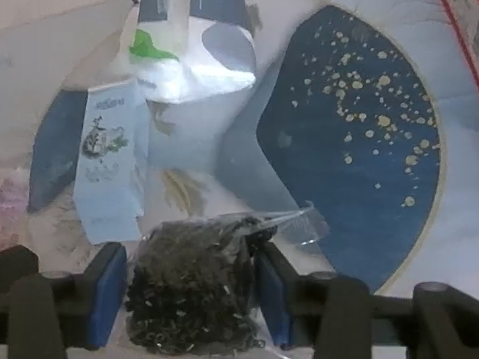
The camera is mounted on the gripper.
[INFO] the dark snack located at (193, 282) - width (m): 0.031
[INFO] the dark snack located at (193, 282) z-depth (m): 0.122
